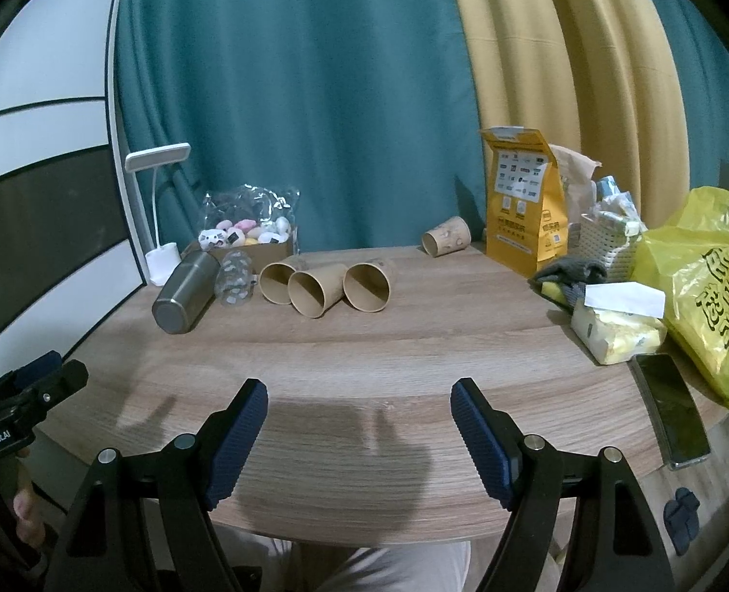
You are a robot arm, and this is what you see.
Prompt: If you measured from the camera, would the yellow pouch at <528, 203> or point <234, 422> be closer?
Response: Point <234, 422>

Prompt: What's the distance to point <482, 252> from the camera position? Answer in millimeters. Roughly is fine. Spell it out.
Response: Six hundred five millimetres

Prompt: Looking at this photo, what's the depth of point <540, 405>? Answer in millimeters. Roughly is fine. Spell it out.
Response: Two hundred forty-five millimetres

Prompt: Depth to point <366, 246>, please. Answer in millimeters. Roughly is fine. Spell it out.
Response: Six hundred ninety-one millimetres

